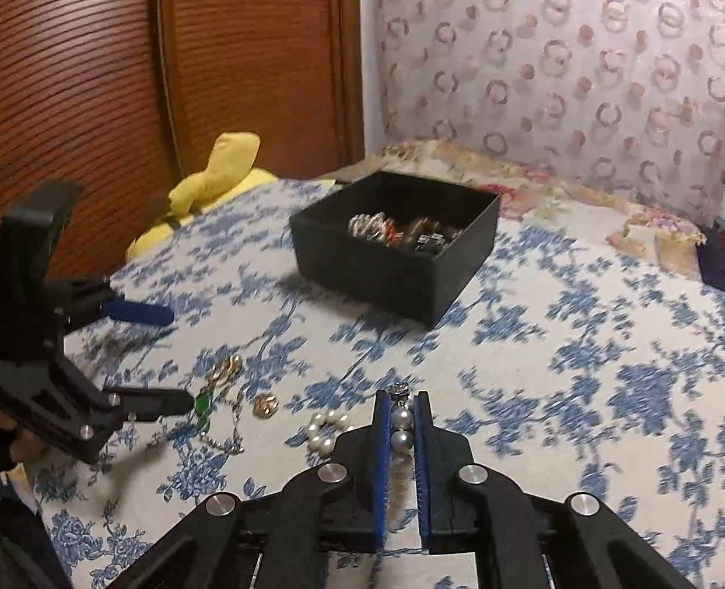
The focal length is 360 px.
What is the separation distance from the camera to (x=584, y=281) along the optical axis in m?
0.27

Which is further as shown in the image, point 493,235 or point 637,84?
point 637,84

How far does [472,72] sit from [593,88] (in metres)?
0.70

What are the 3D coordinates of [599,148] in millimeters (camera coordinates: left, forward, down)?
(-1269, 1545, -831)

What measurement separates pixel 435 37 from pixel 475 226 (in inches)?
82.85

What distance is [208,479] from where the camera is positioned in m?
0.17

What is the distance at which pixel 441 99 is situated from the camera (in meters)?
1.92

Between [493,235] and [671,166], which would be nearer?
[493,235]

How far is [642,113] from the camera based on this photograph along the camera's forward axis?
1.28m

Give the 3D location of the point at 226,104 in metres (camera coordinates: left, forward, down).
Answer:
(0.405, 0.884, -0.550)

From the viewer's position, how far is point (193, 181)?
633 millimetres

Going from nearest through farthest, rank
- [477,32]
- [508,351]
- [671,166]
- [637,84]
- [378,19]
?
1. [508,351]
2. [637,84]
3. [671,166]
4. [477,32]
5. [378,19]

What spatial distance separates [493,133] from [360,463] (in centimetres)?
218.2

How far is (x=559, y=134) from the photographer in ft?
5.39

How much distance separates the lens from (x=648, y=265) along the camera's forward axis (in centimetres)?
27.6

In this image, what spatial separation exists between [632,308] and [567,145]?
6.208 feet

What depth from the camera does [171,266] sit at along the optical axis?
1.157 feet

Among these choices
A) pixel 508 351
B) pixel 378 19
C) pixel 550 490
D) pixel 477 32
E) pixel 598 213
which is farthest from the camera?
pixel 378 19

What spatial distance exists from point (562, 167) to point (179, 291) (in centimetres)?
206.5

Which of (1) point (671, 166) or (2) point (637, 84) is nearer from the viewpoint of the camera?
(2) point (637, 84)

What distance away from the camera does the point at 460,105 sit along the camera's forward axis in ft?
6.17

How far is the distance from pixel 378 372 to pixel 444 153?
134.2 cm

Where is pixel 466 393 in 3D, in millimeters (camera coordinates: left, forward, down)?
(-60, 197, 57)
